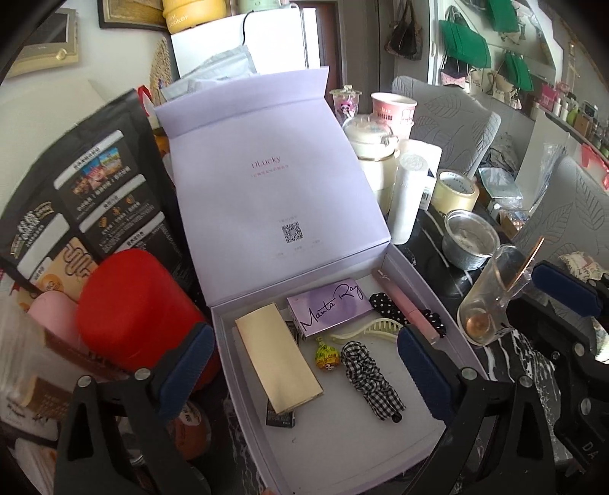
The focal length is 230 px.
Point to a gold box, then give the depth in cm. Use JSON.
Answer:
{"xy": [278, 361], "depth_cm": 18.8}

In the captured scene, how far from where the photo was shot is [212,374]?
225mm

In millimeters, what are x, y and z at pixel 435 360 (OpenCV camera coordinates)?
(52, 40, 75)

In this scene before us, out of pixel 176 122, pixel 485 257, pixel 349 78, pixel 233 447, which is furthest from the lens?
pixel 349 78

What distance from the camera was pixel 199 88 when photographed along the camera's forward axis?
309 millimetres

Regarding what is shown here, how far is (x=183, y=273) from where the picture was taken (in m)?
0.264

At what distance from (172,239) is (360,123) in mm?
282

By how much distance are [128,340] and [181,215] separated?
0.502 ft

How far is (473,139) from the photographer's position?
1.290 feet

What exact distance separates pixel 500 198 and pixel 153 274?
1.812 meters

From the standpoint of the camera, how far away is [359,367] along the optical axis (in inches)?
8.14

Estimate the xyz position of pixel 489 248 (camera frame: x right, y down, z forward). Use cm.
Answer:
(28.7, -1.3, 27.5)

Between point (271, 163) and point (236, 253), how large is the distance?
11.1cm

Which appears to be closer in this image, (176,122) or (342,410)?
(342,410)

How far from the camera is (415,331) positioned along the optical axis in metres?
0.097

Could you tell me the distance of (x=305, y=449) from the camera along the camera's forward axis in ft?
0.579

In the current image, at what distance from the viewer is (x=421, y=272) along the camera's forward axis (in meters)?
0.305

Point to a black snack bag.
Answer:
(83, 198)

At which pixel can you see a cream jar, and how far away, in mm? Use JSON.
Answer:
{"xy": [371, 144], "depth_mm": 268}

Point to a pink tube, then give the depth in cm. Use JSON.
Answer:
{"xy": [404, 304], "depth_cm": 23.2}

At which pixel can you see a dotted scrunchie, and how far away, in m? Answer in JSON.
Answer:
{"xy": [384, 302], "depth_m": 0.253}

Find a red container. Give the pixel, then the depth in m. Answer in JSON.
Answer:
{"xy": [133, 313], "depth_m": 0.129}

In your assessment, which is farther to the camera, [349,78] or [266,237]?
[349,78]
